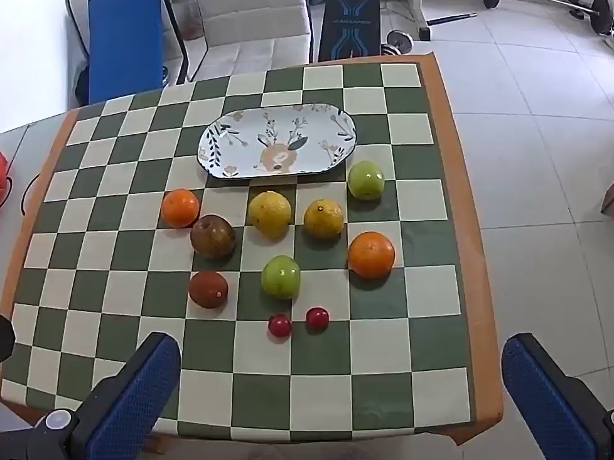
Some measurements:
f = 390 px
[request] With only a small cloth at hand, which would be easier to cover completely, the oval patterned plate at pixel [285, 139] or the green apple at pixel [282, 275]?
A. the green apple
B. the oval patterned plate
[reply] A.
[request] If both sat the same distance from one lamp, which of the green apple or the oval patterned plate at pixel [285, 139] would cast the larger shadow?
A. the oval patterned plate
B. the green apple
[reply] A.
